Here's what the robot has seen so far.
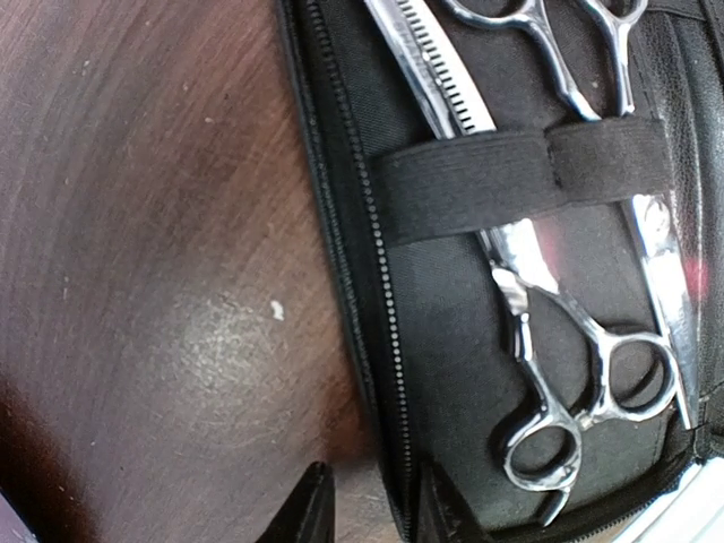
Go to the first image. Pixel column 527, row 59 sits 3 inches from the camera.
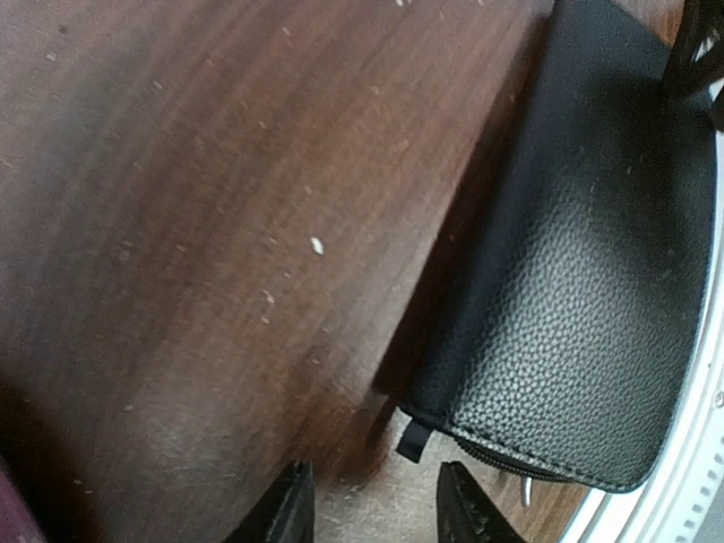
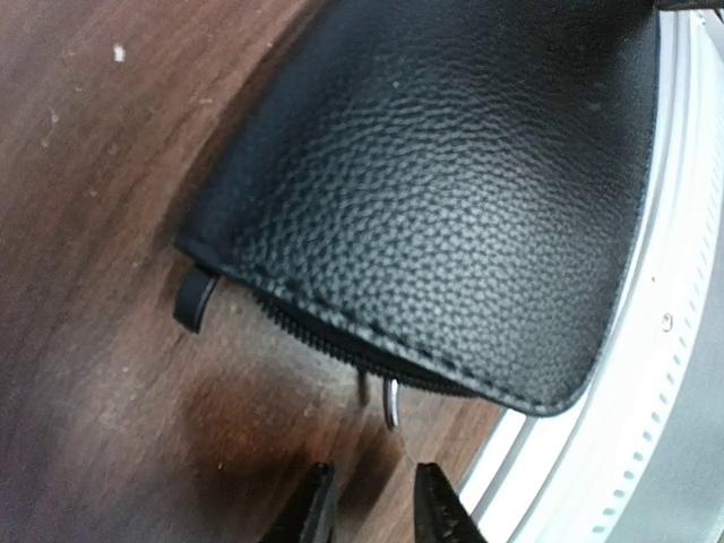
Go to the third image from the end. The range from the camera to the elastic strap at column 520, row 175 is 3 inches.
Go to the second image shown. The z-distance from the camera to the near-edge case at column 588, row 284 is 4 inches.
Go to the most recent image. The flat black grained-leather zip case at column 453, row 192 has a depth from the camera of 3 inches.
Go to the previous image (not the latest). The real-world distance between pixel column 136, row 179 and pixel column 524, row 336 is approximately 6 inches.
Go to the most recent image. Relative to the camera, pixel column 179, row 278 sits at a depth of 3 inches.
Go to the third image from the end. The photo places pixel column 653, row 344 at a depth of 3 inches.
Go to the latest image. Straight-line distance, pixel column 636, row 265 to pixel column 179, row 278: 7 inches.
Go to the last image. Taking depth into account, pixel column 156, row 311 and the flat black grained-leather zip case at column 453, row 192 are 3 inches apart.
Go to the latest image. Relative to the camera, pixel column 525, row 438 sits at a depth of 5 inches.
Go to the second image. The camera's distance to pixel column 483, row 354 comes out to 4 inches.
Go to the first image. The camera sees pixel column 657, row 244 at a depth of 3 inches.
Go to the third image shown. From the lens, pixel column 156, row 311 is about 3 inches away.
